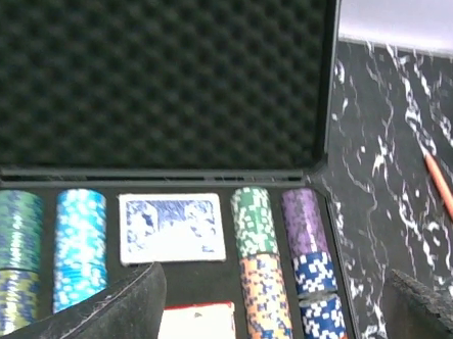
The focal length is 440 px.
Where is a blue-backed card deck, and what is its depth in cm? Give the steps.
Location: (169, 223)
Endpoints: (119, 230), (221, 225)
Apparent span = sqrt((221 - 119)^2 + (230 - 225)^2) = 102 px
True span: about 9.0 cm
Depth = focal length * true span / apparent span = 440 * 9.0 / 102 = 38.8 cm
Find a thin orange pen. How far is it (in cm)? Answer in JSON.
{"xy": [434, 170], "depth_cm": 59.2}
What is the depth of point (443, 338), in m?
0.095
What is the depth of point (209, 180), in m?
0.436
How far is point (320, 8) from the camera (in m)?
0.440
